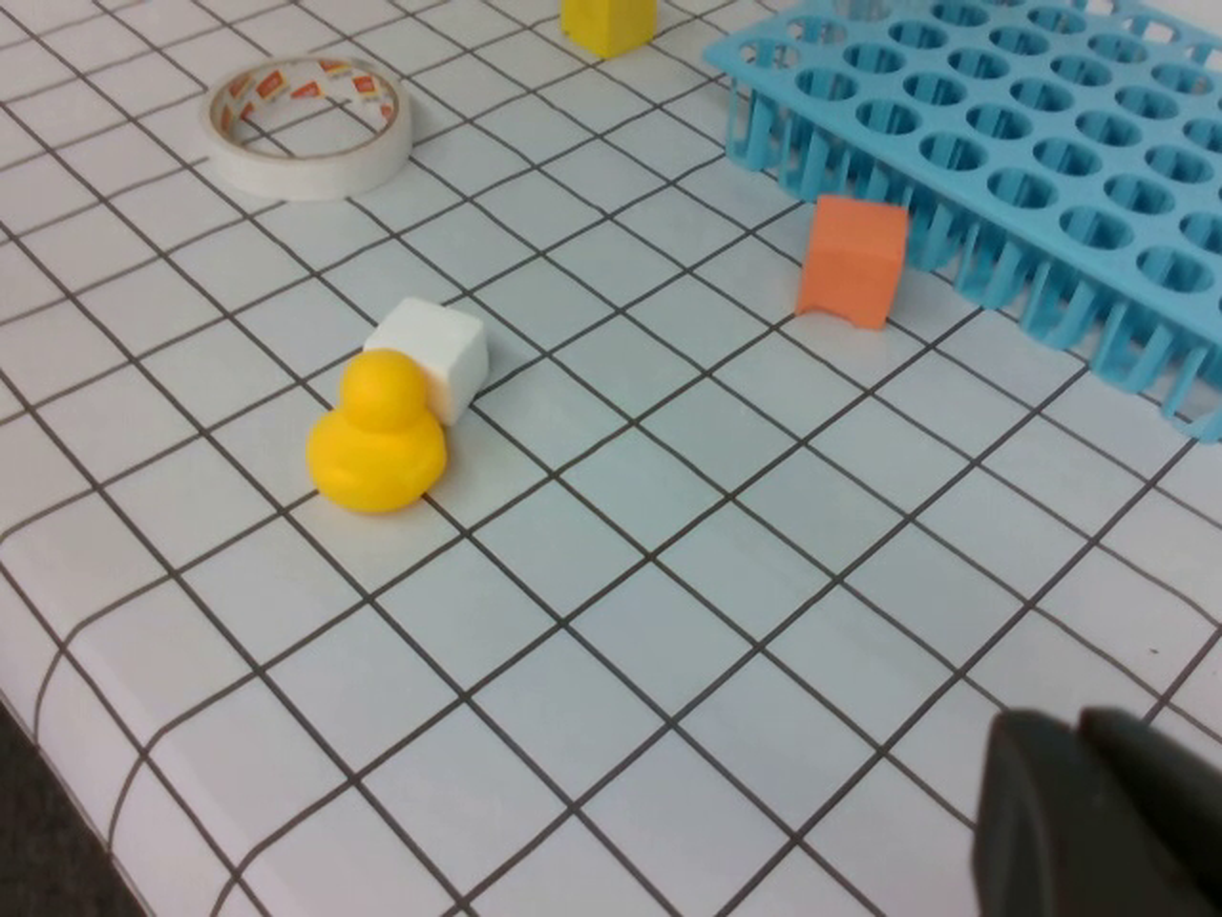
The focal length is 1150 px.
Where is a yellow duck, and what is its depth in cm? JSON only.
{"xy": [379, 436], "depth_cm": 38.5}
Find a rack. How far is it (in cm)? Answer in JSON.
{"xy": [993, 134], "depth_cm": 50.8}
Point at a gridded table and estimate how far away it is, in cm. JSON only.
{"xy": [631, 633], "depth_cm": 36.1}
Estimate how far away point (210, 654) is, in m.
0.35
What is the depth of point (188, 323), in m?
0.46
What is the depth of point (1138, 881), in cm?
8.1
